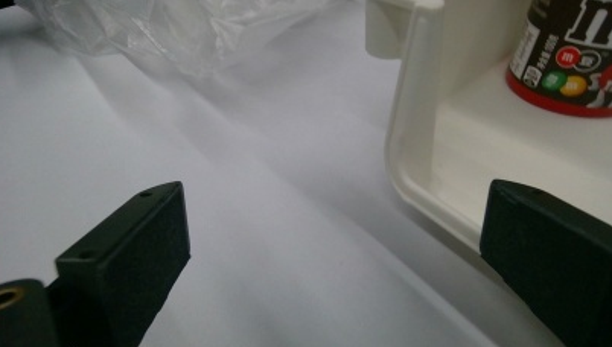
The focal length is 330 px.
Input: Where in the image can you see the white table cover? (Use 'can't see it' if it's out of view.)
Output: x=212, y=216
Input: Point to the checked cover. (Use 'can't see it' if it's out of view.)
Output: can't see it
